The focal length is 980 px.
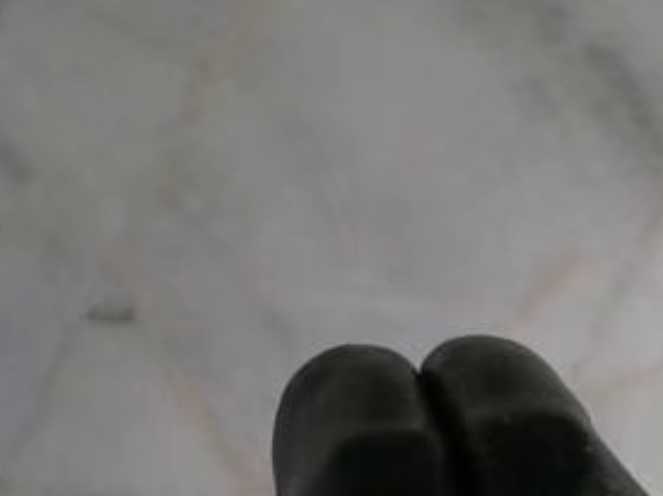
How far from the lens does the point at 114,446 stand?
63.4 cm

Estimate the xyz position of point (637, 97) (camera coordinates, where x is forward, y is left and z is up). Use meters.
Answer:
(0.655, -0.201, 0.098)

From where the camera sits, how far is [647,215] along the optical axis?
0.643m

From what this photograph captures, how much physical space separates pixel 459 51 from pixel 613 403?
253mm

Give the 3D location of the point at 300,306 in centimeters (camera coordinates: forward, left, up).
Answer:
(64.2, 2.1, -4.0)

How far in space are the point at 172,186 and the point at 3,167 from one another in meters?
0.119

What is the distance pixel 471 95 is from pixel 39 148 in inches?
11.58

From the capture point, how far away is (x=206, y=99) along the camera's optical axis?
0.669 m

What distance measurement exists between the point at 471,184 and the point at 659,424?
0.198 metres

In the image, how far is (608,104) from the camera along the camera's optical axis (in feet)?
2.151

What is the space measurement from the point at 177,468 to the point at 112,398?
64 millimetres

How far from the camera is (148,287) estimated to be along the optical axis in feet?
2.132

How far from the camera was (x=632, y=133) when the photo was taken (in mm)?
652

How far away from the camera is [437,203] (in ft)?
2.132

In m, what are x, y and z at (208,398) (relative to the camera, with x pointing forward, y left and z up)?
(0.635, 0.081, -0.100)

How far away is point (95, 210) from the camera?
2.169ft

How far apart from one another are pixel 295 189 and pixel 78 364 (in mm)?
187

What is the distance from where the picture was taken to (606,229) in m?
0.643
